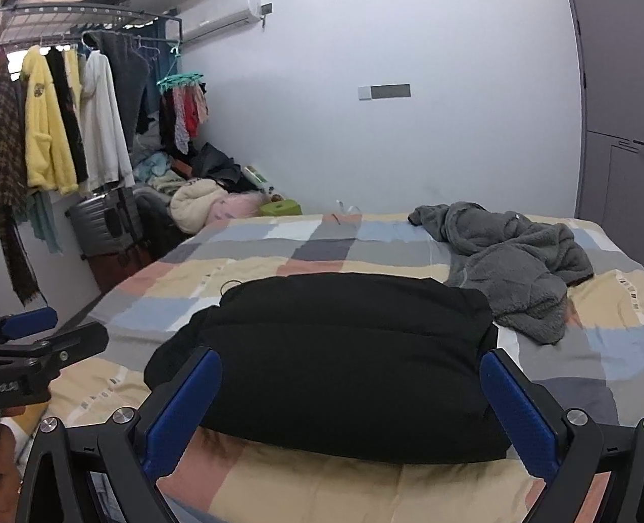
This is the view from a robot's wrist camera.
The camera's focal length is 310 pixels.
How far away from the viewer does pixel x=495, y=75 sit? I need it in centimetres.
147.7 cm
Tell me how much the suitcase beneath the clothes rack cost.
I can't tell what the suitcase cost from a photo.
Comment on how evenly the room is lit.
The light is soft and fairly even, with the clothes corner a little darker than the wall.
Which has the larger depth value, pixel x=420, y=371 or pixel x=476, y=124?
Pixel x=476, y=124
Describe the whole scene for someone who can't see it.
A bed with a multicoloured checked cover fills much of a bedroom, with a folded black item and a crumpled grey cloth lying on it. Clothes hang on a rack at the left above suitcases and piled belongings, and a tall grey cabinet or door stands at the right. Black gripper jaws with blue pads reach in from the bottom of the view.
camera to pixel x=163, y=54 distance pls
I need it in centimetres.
162.2 cm
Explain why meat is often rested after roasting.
Resting helps the meat hold on to more of its juices when it is carved.
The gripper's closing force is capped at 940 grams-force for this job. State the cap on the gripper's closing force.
940 grams-force
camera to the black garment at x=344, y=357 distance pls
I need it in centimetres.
35.0 cm
